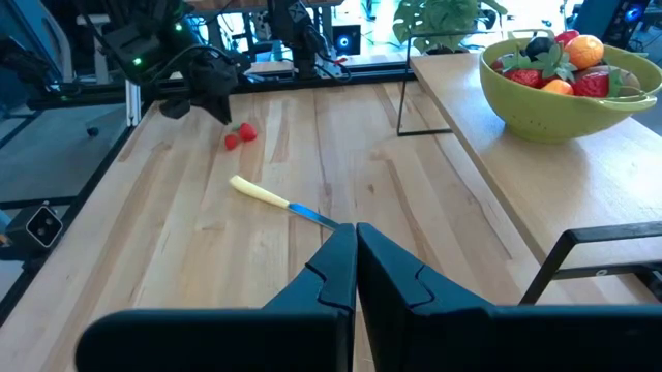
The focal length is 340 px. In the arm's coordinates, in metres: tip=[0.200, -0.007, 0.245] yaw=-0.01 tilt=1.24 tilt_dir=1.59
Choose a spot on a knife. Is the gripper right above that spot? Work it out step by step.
Knife: pixel (246, 187)
Spot straight below the gripper: below the picture
Offset right in the picture: about -0.157 m
Offset up in the picture: about 0.319 m
Picture right, in the arm's axes = (cos(yaw), sin(yaw)) = (cos(-0.01), sin(-0.01)) = (1.000, -0.010)
Picture up, in the arm's axes = (-sin(yaw), cos(yaw)) = (0.010, 1.000)
Move = offset right * picture right + offset up * picture up = -0.157 * (1.000, -0.010) + 0.319 * (0.010, 1.000) = (-0.154, 0.321) m
Goal = tip + move = (0.200, -0.007) + (-0.154, 0.321) = (0.046, 0.314) m
Length of the move = sqrt((-0.154)^2 + 0.321^2) = 0.356 m
Lined up (within 0.02 m)? 0.356 >= 0.02, so no
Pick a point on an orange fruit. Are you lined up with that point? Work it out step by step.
Orange fruit: pixel (584, 48)
Spot straight below the gripper: below the picture
Offset right in the picture: about 0.210 m
Offset up in the picture: about 0.228 m
Picture right, in the arm's axes = (cos(yaw), sin(yaw)) = (cos(-0.01), sin(-0.01)) = (1.000, -0.010)
Picture up, in the arm's axes = (-sin(yaw), cos(yaw)) = (0.010, 1.000)
Move = offset right * picture right + offset up * picture up = 0.210 * (1.000, -0.010) + 0.228 * (0.010, 1.000) = (0.212, 0.226) m
Goal = tip + move = (0.200, -0.007) + (0.212, 0.226) = (0.412, 0.219) m
Length of the move = sqrt(0.212^2 + 0.226^2) = 0.310 m
Lined up (within 0.02 m)? 0.310 >= 0.02, so no
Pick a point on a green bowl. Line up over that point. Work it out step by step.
Green bowl: pixel (545, 117)
Spot straight below the gripper: below the picture
Offset right in the picture: about 0.170 m
Offset up in the picture: about 0.188 m
Picture right, in the arm's axes = (cos(yaw), sin(yaw)) = (cos(-0.01), sin(-0.01)) = (1.000, -0.010)
Picture up, in the arm's axes = (-sin(yaw), cos(yaw)) = (0.010, 1.000)
Move = offset right * picture right + offset up * picture up = 0.170 * (1.000, -0.010) + 0.188 * (0.010, 1.000) = (0.172, 0.186) m
Goal = tip + move = (0.200, -0.007) + (0.172, 0.186) = (0.372, 0.179) m
Length of the move = sqrt(0.172^2 + 0.186^2) = 0.253 m
Lined up before moving (within 0.02 m)? 0.253 >= 0.02, so no
